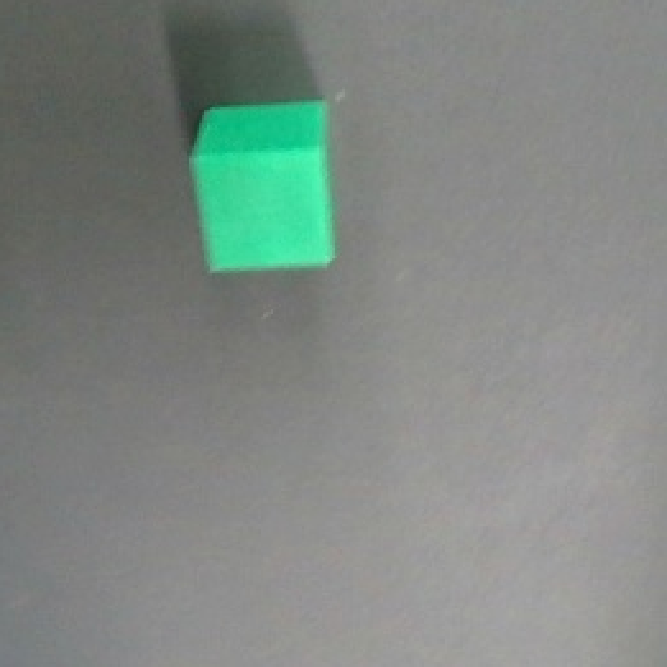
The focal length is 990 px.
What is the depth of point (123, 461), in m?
0.375
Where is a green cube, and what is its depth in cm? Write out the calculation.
Pixel: (259, 154)
Endpoints: (257, 107), (267, 270)
Apparent size = sqrt((267 - 257)^2 + (270 - 107)^2) = 163 px
Actual size ≈ 4.7 cm
Distance from the camera = focal length * actual size / apparent size = 990 * 4.7 / 163 = 28.5 cm
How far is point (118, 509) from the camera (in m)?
0.391
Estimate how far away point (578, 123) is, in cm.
29.3
